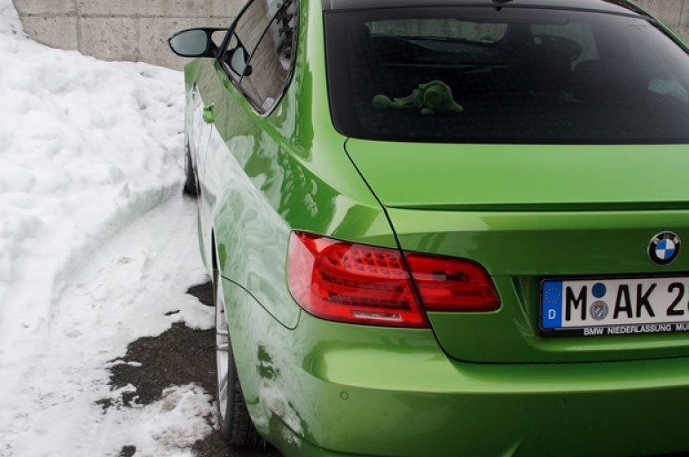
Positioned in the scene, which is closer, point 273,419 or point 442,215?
point 442,215

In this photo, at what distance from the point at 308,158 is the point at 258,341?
0.49m

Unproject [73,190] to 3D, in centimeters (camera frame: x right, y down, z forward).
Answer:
(-149, -20, 476)

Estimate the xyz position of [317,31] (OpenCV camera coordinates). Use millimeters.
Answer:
(-80, -600, 2625)

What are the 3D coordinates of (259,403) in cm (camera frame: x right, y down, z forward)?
(-23, 46, 225)

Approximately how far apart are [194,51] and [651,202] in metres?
2.80

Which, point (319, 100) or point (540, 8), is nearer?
point (319, 100)

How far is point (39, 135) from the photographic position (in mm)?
5135

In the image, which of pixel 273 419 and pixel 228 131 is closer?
pixel 273 419

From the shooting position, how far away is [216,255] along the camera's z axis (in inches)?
116

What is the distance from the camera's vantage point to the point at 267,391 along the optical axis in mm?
2179

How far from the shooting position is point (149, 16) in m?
7.89

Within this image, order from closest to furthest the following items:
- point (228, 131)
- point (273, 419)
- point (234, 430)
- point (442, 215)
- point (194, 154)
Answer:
point (442, 215) < point (273, 419) < point (234, 430) < point (228, 131) < point (194, 154)

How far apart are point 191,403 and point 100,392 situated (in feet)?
1.10

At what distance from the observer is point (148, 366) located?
10.9ft

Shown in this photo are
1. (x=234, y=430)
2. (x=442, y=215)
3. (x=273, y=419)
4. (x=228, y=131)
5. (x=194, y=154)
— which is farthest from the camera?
(x=194, y=154)

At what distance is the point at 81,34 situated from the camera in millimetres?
7755

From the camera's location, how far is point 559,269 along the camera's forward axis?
1.83m

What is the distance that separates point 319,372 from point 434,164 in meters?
0.56

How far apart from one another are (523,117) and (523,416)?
87 cm

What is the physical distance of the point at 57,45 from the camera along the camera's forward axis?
25.4 ft

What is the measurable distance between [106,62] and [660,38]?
5749mm

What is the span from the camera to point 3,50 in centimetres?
677
